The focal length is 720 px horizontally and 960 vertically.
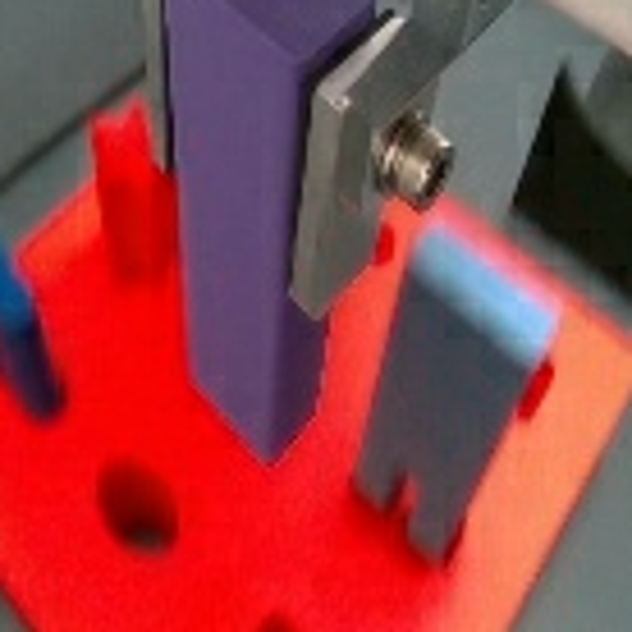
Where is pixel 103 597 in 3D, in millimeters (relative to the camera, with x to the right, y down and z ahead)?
(-75, 75, 245)

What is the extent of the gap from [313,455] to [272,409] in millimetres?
114

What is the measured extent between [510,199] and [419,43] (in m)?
0.33

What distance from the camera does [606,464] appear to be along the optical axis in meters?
0.36

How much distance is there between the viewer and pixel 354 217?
131mm

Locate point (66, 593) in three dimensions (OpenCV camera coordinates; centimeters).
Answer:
(-8.9, 7.4, 24.4)

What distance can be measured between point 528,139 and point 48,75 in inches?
11.35

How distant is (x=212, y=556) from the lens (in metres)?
0.26

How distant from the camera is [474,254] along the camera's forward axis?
20.3cm

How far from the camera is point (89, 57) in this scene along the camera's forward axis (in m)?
0.42

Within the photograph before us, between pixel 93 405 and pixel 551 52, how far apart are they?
0.36 m

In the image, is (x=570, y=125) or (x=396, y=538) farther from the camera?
(x=570, y=125)

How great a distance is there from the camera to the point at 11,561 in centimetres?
24.7

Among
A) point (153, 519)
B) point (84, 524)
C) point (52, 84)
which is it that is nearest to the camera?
point (84, 524)

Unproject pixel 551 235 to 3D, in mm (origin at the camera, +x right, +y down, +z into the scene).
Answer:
(128, -33, 417)

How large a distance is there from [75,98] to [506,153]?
0.26m

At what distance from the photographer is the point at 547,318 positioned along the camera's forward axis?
0.642ft

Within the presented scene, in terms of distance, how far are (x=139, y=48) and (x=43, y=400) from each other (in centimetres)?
23.0

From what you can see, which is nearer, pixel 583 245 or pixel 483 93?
pixel 583 245

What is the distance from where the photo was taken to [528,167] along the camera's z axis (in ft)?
1.33

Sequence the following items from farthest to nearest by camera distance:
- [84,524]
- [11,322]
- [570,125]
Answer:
1. [570,125]
2. [84,524]
3. [11,322]

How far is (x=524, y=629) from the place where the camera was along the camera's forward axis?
314 millimetres

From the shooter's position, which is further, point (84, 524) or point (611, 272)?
point (611, 272)
